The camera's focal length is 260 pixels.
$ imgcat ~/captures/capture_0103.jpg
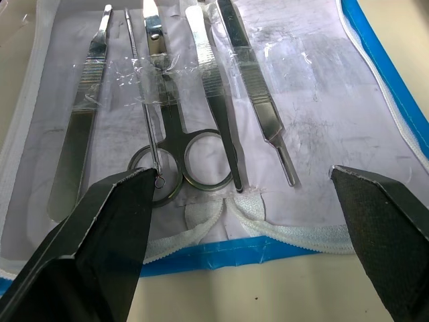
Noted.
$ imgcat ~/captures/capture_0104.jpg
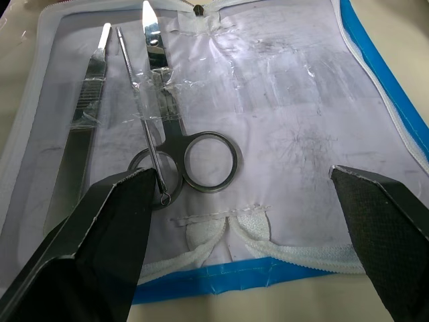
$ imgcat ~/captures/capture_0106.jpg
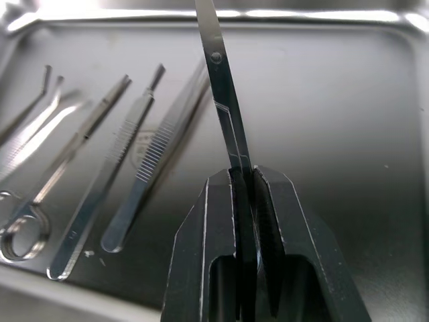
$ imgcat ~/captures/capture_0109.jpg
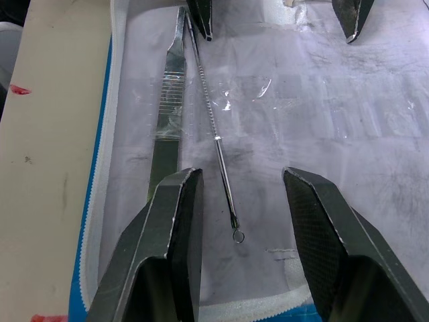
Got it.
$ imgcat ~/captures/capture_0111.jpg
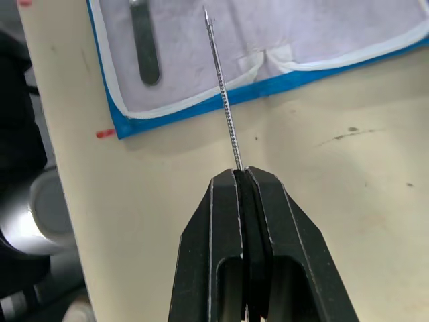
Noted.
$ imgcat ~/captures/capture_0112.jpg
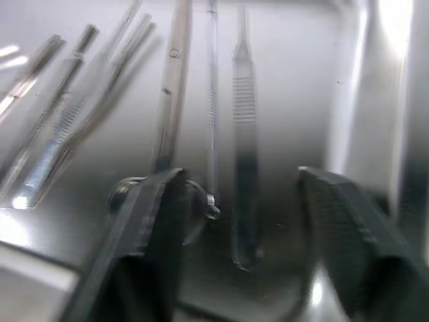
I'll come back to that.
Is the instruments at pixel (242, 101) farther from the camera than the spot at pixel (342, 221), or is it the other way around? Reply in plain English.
It would be the instruments at pixel (242, 101).

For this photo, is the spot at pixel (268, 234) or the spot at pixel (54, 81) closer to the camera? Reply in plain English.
The spot at pixel (268, 234) is nearer the lens.

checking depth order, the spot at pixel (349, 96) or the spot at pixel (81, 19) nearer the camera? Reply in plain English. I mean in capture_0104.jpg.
The spot at pixel (349, 96) is nearer the lens.

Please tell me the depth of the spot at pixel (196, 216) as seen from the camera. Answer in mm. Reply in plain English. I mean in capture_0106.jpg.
Around 70 millimeters.

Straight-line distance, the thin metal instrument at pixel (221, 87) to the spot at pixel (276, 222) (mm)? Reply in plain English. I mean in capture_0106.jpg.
Estimated: 51 millimeters.

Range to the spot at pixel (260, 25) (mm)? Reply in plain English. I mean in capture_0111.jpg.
It's 143 millimeters away.

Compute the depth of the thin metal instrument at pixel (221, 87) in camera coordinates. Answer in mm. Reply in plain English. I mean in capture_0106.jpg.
The thin metal instrument at pixel (221, 87) sits about 93 millimeters away.

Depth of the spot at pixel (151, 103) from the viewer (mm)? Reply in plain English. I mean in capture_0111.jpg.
Depth: 149 millimeters.

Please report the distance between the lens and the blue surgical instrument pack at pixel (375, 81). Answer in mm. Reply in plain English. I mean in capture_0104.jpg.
It's roughly 125 millimeters from the lens.

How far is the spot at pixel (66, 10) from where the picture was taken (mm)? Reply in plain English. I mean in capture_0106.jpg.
Approximately 195 millimeters.

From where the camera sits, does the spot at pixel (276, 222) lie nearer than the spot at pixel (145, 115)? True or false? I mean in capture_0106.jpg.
True.

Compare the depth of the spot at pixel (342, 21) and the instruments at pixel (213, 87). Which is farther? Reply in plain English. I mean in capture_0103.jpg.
The spot at pixel (342, 21), I'd say.

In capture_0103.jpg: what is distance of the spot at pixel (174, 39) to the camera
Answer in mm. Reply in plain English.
Roughly 138 millimeters from the viewpoint.

